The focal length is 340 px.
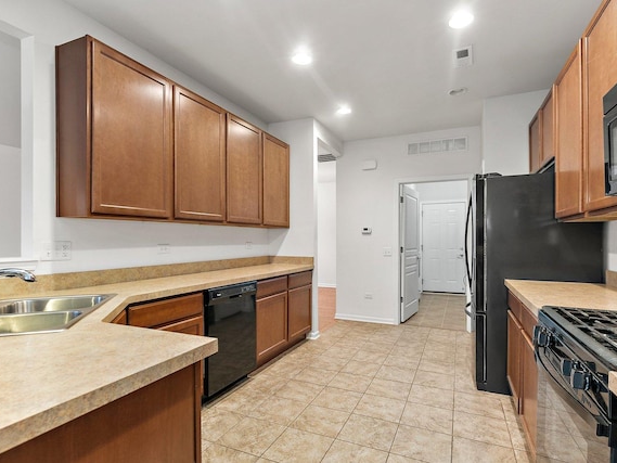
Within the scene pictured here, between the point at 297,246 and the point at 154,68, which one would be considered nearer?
the point at 154,68

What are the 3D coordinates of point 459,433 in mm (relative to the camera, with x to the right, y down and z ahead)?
(941, 1258, 2134)

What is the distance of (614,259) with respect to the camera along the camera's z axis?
2230 mm

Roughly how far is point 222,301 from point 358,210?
9.87 feet

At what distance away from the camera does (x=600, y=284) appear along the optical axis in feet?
7.62

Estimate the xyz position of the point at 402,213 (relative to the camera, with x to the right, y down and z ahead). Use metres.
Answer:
(1.36, -0.26, 4.94)

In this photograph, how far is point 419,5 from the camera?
2172 millimetres

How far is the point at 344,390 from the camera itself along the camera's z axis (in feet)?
8.96

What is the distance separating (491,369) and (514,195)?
1.35 metres

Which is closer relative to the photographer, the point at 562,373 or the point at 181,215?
the point at 562,373

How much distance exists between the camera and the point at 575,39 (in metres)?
2.50

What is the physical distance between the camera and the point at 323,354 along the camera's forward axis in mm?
3601

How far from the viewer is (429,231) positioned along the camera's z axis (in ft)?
24.8

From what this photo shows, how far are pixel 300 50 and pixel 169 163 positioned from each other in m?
1.34

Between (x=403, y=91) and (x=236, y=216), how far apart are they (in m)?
2.08

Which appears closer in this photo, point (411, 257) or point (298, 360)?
point (298, 360)

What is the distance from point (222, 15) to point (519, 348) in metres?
2.85

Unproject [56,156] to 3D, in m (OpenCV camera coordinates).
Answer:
(-1.55, -0.46, 2.15)

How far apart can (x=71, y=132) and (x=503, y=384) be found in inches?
137

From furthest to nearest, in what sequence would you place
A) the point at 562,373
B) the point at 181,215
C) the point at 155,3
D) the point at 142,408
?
the point at 181,215 → the point at 155,3 → the point at 562,373 → the point at 142,408

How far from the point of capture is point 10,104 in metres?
2.90

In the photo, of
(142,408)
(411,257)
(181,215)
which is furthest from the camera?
(411,257)

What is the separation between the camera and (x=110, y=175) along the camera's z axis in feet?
7.05
